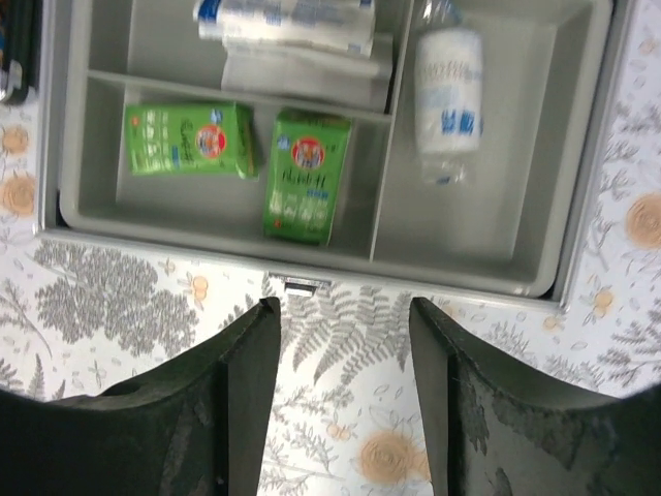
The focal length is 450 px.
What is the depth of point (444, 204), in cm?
24.2
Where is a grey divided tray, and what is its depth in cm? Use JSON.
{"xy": [478, 238], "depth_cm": 24.4}
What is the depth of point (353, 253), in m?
0.217
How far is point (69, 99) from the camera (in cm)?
20.0
